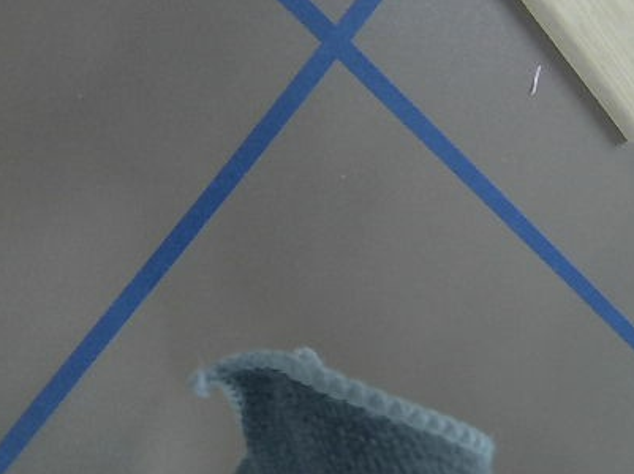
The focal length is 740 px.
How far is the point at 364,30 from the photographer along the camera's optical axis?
1.128 ft

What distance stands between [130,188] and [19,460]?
13.2 cm

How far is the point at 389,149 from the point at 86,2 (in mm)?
148

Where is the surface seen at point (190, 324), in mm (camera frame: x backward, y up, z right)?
(-344, -41, -59)

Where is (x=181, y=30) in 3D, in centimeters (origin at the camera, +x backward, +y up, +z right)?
(-31.7, 8.6, -5.7)

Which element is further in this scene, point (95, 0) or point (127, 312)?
point (127, 312)

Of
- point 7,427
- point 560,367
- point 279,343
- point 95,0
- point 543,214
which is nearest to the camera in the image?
point 95,0

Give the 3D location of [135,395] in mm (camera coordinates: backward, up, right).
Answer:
(-342, -74, -84)

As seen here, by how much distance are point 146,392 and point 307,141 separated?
139mm

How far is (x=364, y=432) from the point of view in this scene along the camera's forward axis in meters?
0.122

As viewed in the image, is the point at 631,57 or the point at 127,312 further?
the point at 631,57

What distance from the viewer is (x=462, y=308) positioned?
1.293ft

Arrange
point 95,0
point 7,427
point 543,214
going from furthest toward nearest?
1. point 543,214
2. point 7,427
3. point 95,0

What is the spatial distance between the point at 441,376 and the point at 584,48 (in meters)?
0.186

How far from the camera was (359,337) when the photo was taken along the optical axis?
0.376m

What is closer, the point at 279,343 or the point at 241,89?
the point at 241,89

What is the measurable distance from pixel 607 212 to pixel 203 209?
0.757 feet

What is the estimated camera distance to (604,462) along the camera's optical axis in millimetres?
456

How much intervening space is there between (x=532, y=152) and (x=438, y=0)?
0.094 meters

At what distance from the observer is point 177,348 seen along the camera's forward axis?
1.131ft

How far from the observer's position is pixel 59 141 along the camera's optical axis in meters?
0.310

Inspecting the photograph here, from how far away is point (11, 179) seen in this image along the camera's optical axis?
307 millimetres

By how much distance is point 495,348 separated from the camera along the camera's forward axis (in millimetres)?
408
